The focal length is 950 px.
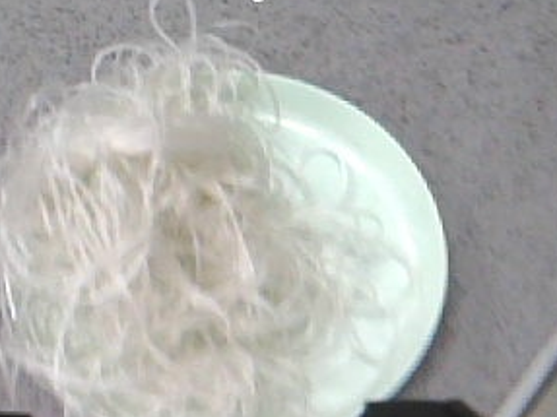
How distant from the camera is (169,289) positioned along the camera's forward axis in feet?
1.104

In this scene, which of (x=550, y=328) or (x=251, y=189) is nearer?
(x=251, y=189)

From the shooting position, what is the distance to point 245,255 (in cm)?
36.4

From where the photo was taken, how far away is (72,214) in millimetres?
342

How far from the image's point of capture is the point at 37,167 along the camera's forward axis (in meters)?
0.361

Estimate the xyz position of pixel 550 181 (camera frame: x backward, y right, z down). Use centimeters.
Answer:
(-45.1, 12.2, -1.2)

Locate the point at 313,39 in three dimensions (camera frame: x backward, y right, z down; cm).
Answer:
(-48.5, 1.7, -8.5)

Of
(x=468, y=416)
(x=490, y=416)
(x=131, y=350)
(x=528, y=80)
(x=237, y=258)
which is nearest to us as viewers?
(x=468, y=416)

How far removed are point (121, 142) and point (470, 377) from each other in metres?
0.171

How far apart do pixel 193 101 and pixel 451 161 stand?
4.86 inches

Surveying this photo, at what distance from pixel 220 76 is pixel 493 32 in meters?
0.146

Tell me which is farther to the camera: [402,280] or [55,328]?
[402,280]

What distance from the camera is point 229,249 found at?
36.2 cm

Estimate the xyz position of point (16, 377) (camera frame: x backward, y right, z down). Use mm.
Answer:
(-385, -108, 70)

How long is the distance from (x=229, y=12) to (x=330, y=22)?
51 millimetres

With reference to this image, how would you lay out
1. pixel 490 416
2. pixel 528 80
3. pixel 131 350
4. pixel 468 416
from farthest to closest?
pixel 528 80 > pixel 490 416 > pixel 131 350 > pixel 468 416

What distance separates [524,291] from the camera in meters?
0.420

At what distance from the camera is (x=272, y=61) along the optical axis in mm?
477

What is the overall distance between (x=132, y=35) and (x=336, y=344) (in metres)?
0.192

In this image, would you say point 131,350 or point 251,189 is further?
point 251,189

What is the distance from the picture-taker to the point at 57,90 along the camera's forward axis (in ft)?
1.509

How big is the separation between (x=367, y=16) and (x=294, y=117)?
0.270 ft

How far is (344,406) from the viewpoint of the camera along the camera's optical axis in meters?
0.372
